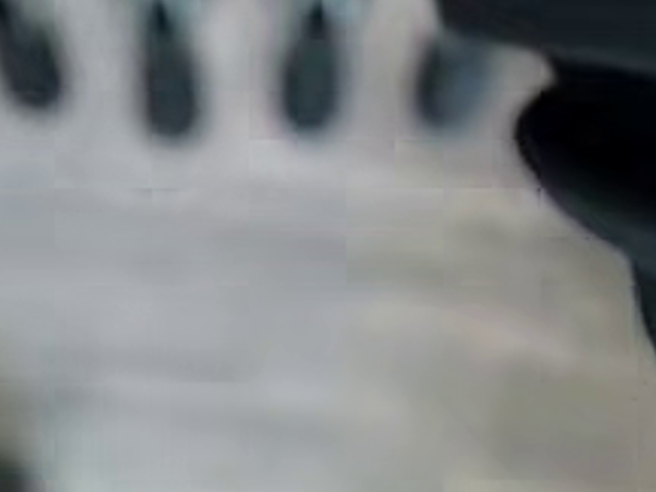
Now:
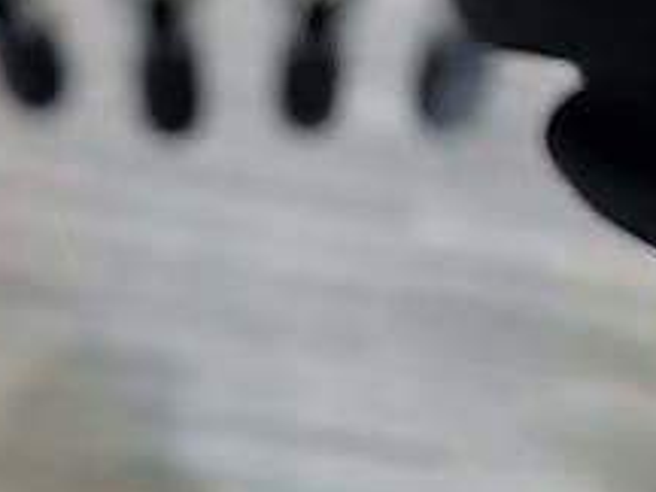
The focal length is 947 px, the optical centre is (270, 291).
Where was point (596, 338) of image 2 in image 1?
[400, 249]
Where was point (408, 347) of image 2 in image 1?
[215, 263]
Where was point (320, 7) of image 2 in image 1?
on the gripper
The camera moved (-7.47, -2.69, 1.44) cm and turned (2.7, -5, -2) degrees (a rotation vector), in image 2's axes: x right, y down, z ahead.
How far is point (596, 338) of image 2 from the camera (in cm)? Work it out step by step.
Same point in image 1: (400, 249)
Lens distortion: small
With the camera's turn undone = (400, 249) rotated by (-2.7, 5, 2) degrees = (486, 299)
Shift in x = 486 - 596 = -110 px
Pixels from centre = 486 - 270 = 216 px
Depth = (focal length * move right - pixels from centre * move ahead) / shift = (947 * (-7.47) - 216 * 1.44) / (-110) = (-7074.09 - 311.04) / (-110) = -7385.13 / (-110) = 67.1 cm
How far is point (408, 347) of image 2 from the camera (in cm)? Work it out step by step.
Same point in image 1: (215, 263)
Lens distortion: small
With the camera's turn undone = (215, 263) rotated by (-2.7, 5, 2) degrees = (298, 307)
Shift in x = 298 - 408 = -110 px
Pixels from centre = 298 - 270 = 28 px
Depth = (focal length * move right - pixels from centre * move ahead) / shift = (947 * (-7.47) - 28 * 1.44) / (-110) = (-7074.09 - 40.32) / (-110) = -7114.41 / (-110) = 64.7 cm
